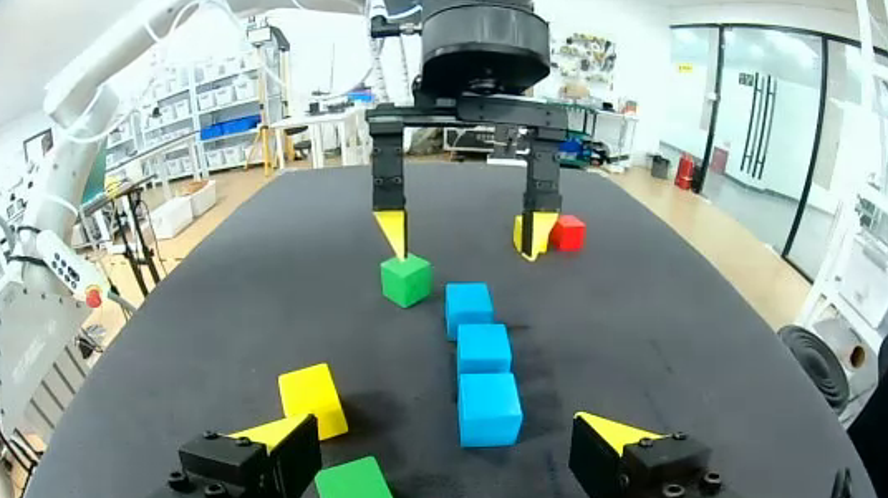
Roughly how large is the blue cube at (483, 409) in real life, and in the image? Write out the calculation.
Real size ≈ 3.1 cm
Edges: (459, 409), (521, 409)
Size in the image = 521 - 459 = 62 px
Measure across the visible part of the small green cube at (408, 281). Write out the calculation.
Real size ≈ 4.1 cm
Edges: (381, 281), (431, 281)
Size in the image = 431 - 381 = 50 px
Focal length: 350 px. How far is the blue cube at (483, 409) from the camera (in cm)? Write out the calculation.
Distance from the camera = focal length * real size / size in the image = 350 * 3.1 / 62 = 17.5 cm
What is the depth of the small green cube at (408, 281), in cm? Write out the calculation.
Distance from the camera = focal length * real size / size in the image = 350 * 4.1 / 50 = 28.7 cm
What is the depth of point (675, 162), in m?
3.986
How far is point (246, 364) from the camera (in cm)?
21.7
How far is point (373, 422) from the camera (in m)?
0.190
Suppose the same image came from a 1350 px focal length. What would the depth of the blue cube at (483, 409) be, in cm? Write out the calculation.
Distance from the camera = focal length * real size / size in the image = 1350 * 3.1 / 62 = 67.5 cm
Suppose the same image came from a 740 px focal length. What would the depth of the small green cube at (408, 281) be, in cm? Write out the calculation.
Distance from the camera = focal length * real size / size in the image = 740 * 4.1 / 50 = 60.7 cm
